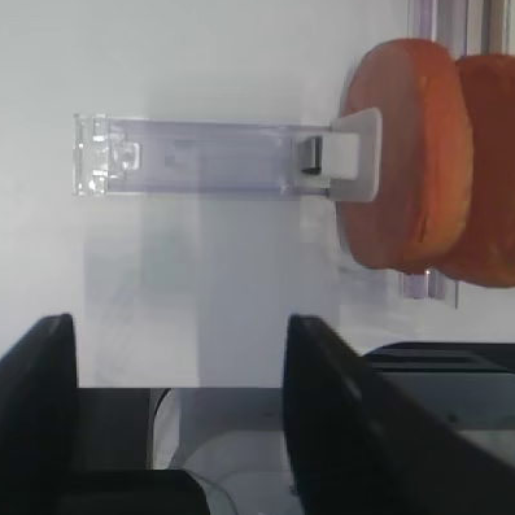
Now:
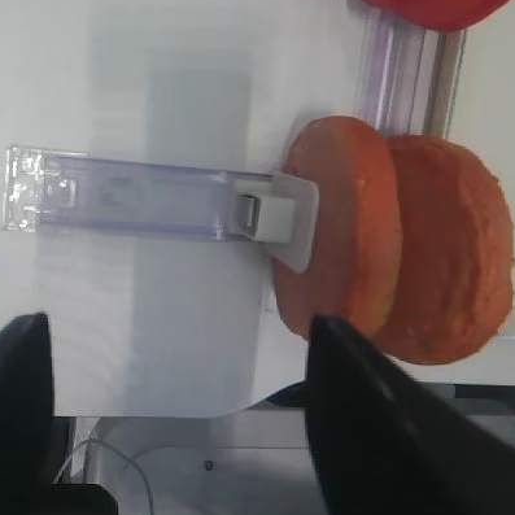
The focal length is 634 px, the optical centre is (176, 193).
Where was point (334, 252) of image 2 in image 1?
[402, 161]
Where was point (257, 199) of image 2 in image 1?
[318, 137]
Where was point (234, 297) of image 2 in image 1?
[304, 255]
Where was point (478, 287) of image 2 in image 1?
out of view
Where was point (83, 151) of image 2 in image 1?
[144, 115]
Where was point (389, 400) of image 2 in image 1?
on the gripper
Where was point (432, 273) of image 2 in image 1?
[509, 181]
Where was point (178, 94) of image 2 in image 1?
[231, 55]
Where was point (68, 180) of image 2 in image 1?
[132, 145]
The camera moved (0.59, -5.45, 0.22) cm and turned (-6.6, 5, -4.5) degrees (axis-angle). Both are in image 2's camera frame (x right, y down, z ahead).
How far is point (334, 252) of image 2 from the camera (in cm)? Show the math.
Same point in image 1: (402, 161)
Lens distortion: small
Without the rotation = (402, 161) rotated by (6.6, -5, 4.5) degrees = (348, 104)
Shift in y = 104 - 252 = -148 px
Pixels from centre = 104 - 193 = -89 px
Depth = (focal length · move down - pixels from centre · move ahead) / shift = (634 · (-5.45) - (-89) · 0.22) / (-148) = (-3455.3 - (-19.58)) / (-148) = -3435.72 / (-148) = 23.2 cm
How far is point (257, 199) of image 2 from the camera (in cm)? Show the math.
Same point in image 1: (318, 137)
Lens distortion: small
Without the rotation = (318, 137) rotated by (6.6, -5, 4.5) degrees = (269, 73)
Shift in y = 73 - 199 = -126 px
Pixels from centre = 73 - 193 = -120 px
Depth = (focal length · move down - pixels from centre · move ahead) / shift = (634 · (-5.45) - (-120) · 0.22) / (-126) = (-3455.3 - (-26.4)) / (-126) = -3428.9 / (-126) = 27.2 cm
